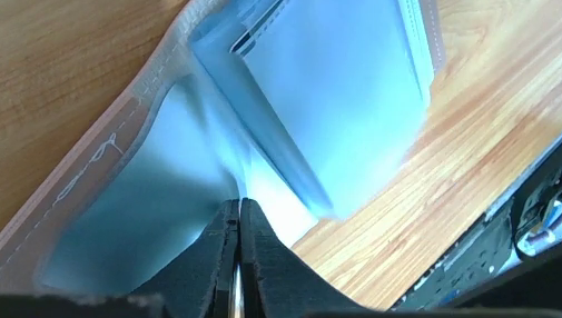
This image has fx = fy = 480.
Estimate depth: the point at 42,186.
10.4 centimetres
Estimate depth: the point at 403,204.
25.5 centimetres
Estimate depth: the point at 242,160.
14.3 centimetres
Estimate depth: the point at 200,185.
13.4 centimetres
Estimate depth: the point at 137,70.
10.9 centimetres
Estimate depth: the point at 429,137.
24.1 centimetres
